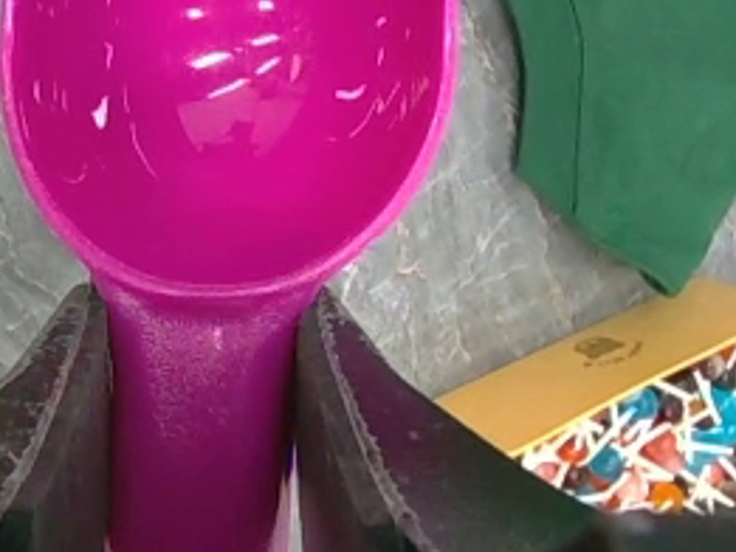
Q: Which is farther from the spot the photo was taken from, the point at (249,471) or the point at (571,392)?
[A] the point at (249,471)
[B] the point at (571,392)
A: B
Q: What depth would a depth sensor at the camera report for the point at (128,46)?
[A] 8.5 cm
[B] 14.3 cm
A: B
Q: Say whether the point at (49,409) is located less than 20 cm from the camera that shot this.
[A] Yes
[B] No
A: A
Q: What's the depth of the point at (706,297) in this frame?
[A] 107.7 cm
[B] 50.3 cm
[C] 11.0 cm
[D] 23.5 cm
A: B
